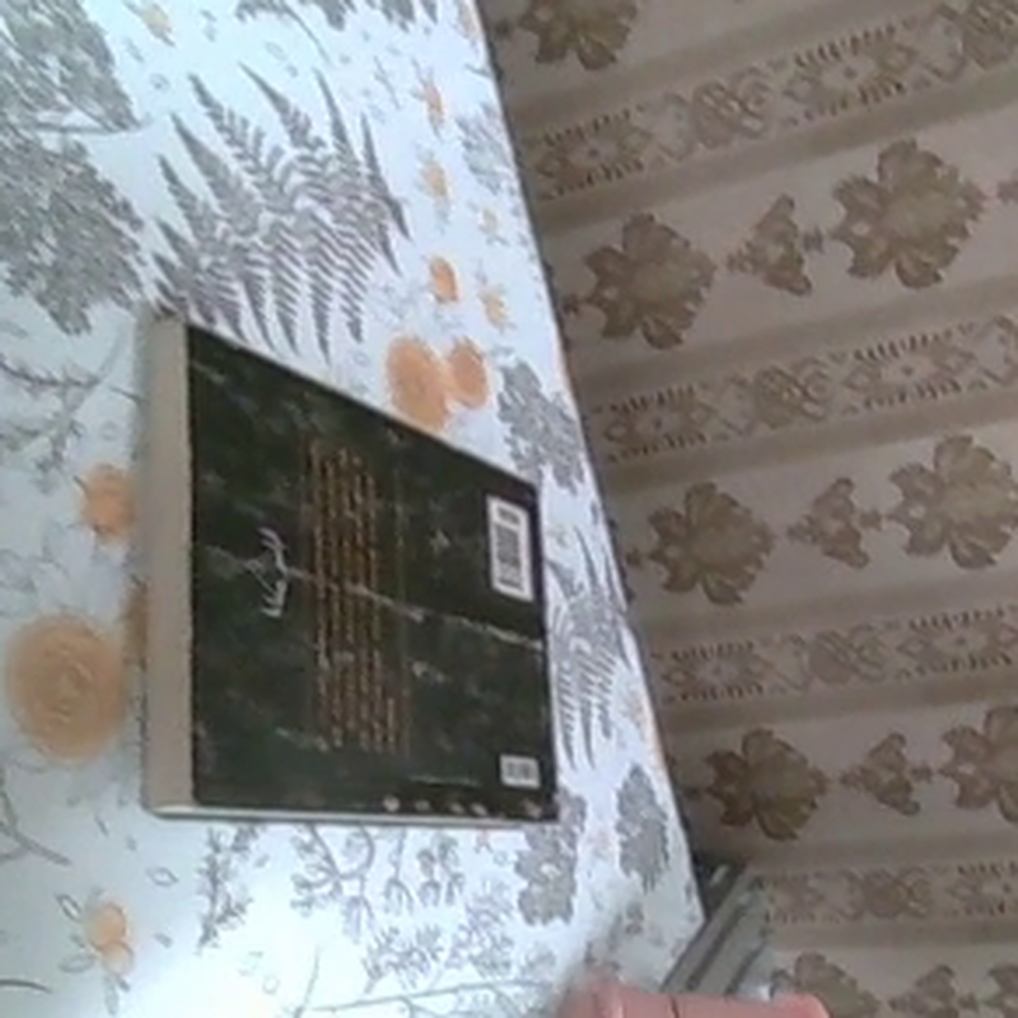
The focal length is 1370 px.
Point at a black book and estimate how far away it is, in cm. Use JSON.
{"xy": [351, 589], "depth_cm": 45.7}
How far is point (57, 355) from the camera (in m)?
0.376
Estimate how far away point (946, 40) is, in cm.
61.7
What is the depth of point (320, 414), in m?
0.455
